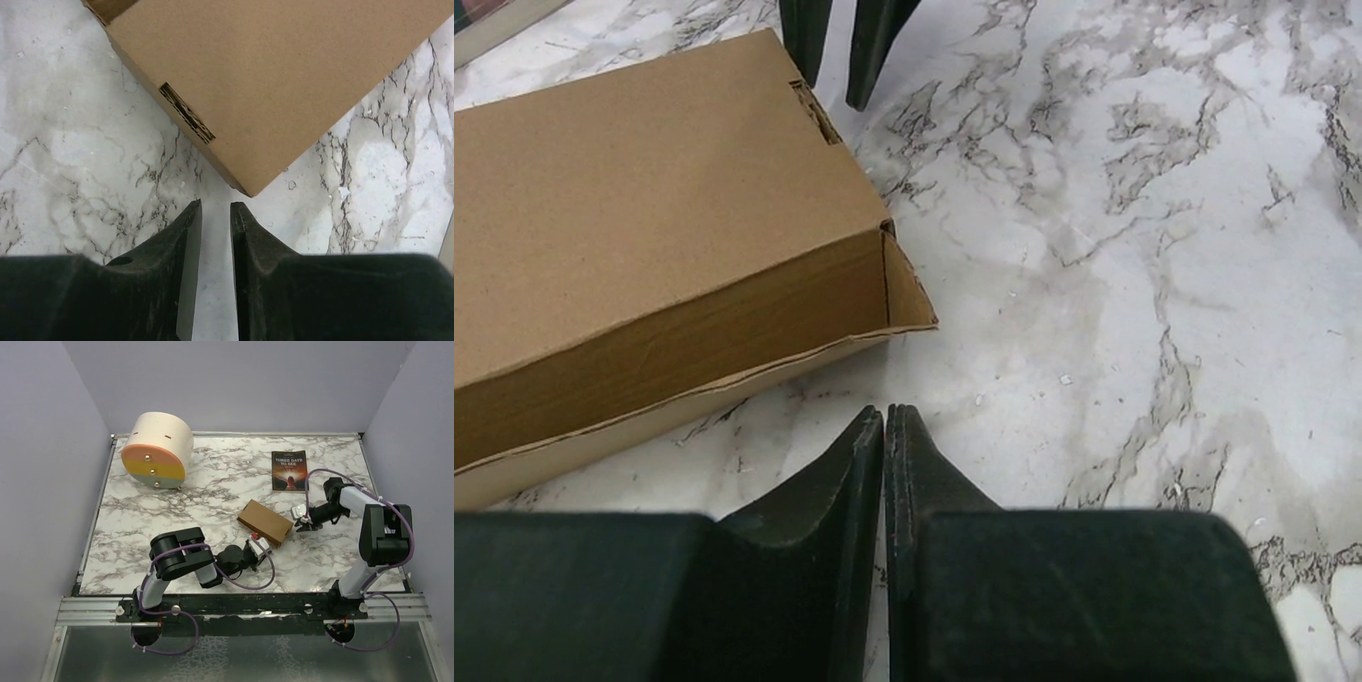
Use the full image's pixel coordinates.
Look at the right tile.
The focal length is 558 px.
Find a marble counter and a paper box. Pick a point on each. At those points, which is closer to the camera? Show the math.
Marble counter: pixel (1193, 284), depth ≈ 19.2 cm
Paper box: pixel (638, 241), depth ≈ 13.3 cm
Depths: 13.3 < 19.2
Closer to the camera: paper box
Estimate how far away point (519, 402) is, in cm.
12.5
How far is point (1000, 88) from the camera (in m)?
0.24
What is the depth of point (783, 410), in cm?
16.7
